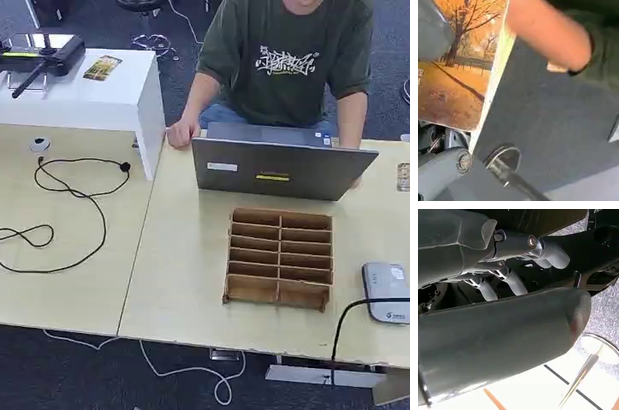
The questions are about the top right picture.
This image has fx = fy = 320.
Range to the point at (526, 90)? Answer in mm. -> 1982 mm
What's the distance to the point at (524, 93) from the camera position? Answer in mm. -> 1973 mm
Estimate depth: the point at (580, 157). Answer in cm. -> 307.2 cm
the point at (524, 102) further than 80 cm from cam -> Yes
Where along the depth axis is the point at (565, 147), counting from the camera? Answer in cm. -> 275.6 cm
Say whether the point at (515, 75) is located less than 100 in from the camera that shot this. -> Yes
